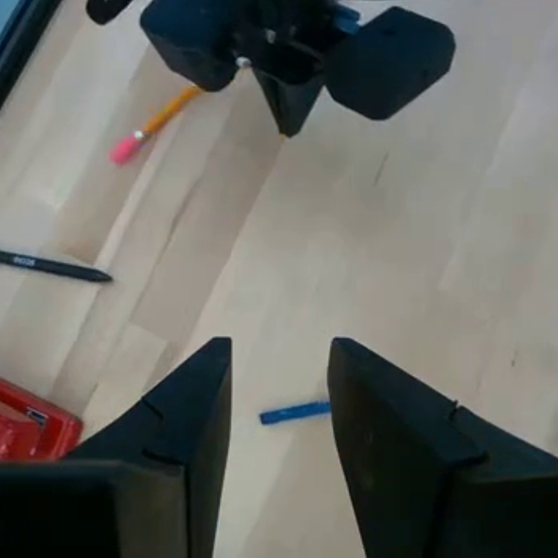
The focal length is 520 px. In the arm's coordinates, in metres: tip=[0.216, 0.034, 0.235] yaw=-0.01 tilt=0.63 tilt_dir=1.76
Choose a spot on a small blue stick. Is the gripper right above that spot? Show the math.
Small blue stick: at (271, 415)
Spot straight below the gripper: (306, 402)
Gap right in the picture ~ -0.023 m
Gap up in the picture ~ -0.008 m
Picture right, in the arm's axes = (cos(yaw), sin(yaw)) = (cos(-0.01), sin(-0.01)) = (1.000, -0.010)
Picture up, in the arm's axes = (-sin(yaw), cos(yaw)) = (0.010, 1.000)
Move = gap right * picture right + gap up * picture up = -0.023 * (1.000, -0.010) + (-0.008) * (0.010, 1.000) = (-0.023, -0.008) m
New position = tip + move = (0.216, 0.034) + (-0.023, -0.008) = (0.193, 0.026) m
Distance to move = sqrt((-0.023)**2 + (-0.008)**2) = 0.024 m
Lined up (within 0.02 m)? 0.024 >= 0.02, so no
